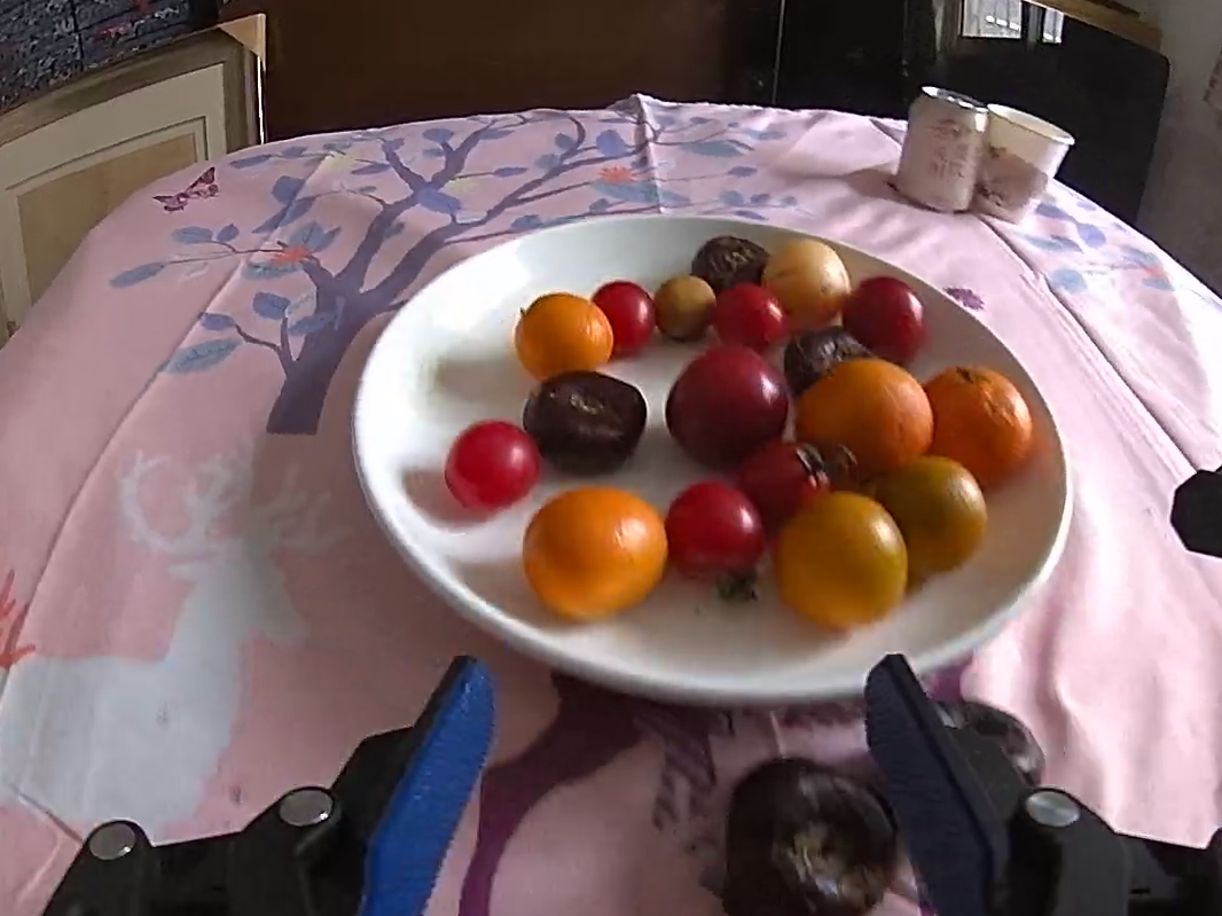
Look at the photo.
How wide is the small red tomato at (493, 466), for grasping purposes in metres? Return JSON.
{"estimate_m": 0.030}
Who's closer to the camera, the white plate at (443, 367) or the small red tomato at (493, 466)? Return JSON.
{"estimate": "small red tomato"}
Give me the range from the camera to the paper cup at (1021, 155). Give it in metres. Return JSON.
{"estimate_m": 0.454}
